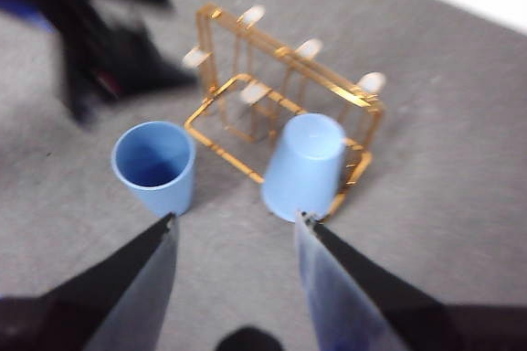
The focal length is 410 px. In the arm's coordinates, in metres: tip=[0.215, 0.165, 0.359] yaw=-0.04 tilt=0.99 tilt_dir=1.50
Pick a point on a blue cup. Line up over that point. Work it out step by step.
Blue cup: pixel (154, 154)
Spot straight below the gripper: below the picture
Error right in the picture ≈ -0.093 m
Error up in the picture ≈ 0.214 m
Picture right, in the arm's axes = (cos(yaw), sin(yaw)) = (cos(-0.04), sin(-0.04)) = (0.999, -0.040)
Picture up, in the arm's axes = (-sin(yaw), cos(yaw)) = (0.040, 0.999)
Move = error right × picture right + error up × picture up = -0.093 × (0.999, -0.040) + 0.214 × (0.040, 0.999) = (-0.084, 0.218) m
Target = tip + move = (0.215, 0.165) + (-0.084, 0.218) = (0.131, 0.383) m
Distance to move = √((-0.084)² + 0.218²) = 0.234 m
Already lined up (within 0.02 m)? 0.234 ≥ 0.02, so no
